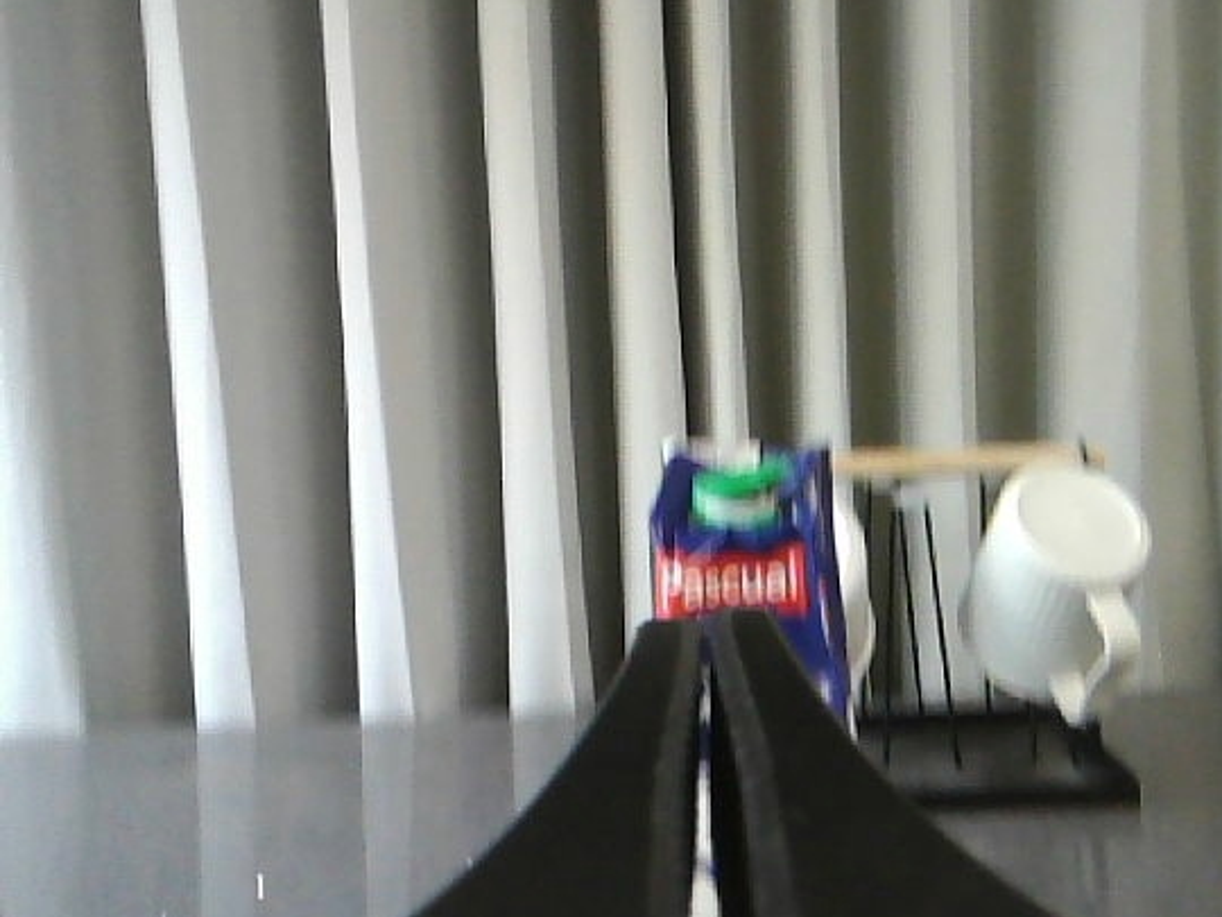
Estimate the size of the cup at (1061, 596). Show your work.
True size: about 12.5 cm
Opposite edges: (1028, 698), (1102, 475)
Size in the image = sqrt((1102 - 1028)^2 + (698 - 475)^2) = 235 px
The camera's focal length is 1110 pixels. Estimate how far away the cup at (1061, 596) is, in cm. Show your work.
Distance = focal length * true size / size in the image = 1110 * 12.5 / 235 = 59.0 cm
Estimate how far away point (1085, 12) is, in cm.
75.8
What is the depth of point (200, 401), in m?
0.76
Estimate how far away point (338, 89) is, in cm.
74.4
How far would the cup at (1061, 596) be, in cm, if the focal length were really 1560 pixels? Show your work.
Distance = focal length * true size / size in the image = 1560 * 12.5 / 235 = 83.0 cm
